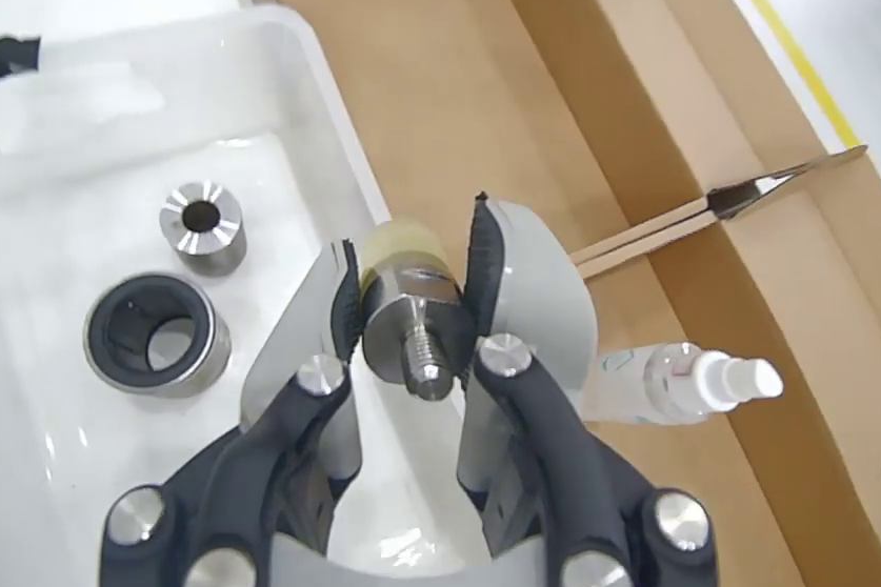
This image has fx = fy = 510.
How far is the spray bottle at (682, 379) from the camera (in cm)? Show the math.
Physical size ≈ 3.8 cm
Edges: (682, 342), (682, 423)
Size in the image = 423 - 342 = 81 px
Distance = focal length · physical size / size in the image = 510 · 3.8 / 81 = 23.9 cm
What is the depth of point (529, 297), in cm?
10.3
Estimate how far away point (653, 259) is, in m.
0.36
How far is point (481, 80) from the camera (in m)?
0.38
